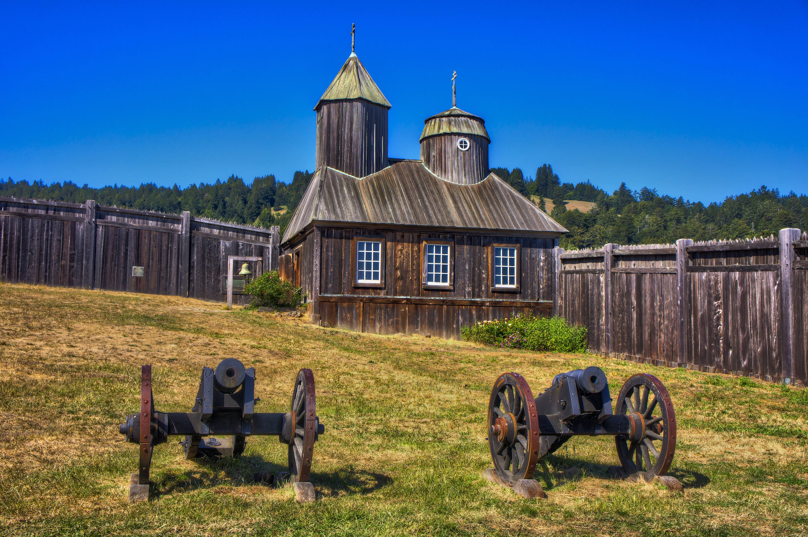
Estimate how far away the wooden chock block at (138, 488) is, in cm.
530.1
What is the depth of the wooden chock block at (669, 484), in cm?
603.1
